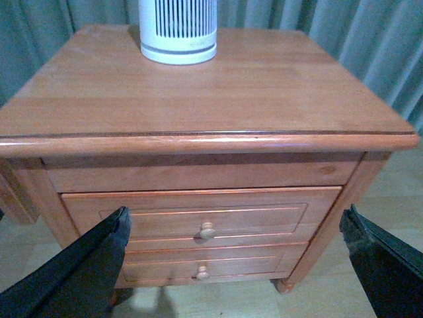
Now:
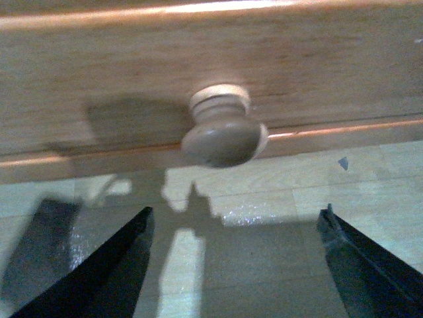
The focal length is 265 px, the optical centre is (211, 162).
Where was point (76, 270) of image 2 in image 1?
on the gripper
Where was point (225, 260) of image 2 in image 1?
out of view
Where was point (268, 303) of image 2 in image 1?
out of view
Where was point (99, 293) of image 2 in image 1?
on the gripper
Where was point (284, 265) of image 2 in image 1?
out of view
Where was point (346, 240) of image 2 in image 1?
on the gripper
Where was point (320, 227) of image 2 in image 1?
on the gripper
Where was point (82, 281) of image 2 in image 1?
on the gripper
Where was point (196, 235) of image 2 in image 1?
out of view
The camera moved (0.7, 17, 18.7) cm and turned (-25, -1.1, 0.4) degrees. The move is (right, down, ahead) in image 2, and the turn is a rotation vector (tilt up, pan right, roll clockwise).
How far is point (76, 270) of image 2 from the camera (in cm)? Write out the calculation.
Match in image 1: it moves with the camera, so can't triangulate
Depth by eye: about 6.8 cm
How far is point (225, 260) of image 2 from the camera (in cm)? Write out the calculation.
Match in image 1: out of view, so can't triangulate
Depth by eye: about 44.3 cm
